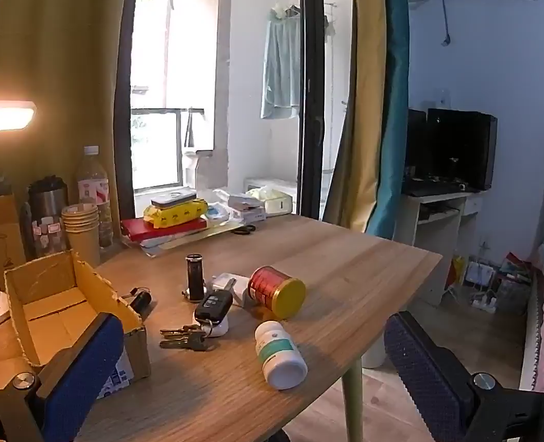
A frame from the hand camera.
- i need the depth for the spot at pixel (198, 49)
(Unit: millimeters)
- The spot at pixel (198, 49) sits about 2279 millimeters away.
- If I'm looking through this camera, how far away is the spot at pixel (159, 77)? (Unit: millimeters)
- Approximately 2193 millimeters.
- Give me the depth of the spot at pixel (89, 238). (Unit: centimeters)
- I'd say 51.5 centimeters.
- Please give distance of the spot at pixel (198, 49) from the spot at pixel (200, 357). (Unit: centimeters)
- It comes to 254.1 centimeters.
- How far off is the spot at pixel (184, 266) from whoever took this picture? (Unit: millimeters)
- It's about 568 millimeters away.
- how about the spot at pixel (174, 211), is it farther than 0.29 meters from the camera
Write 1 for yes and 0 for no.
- 1
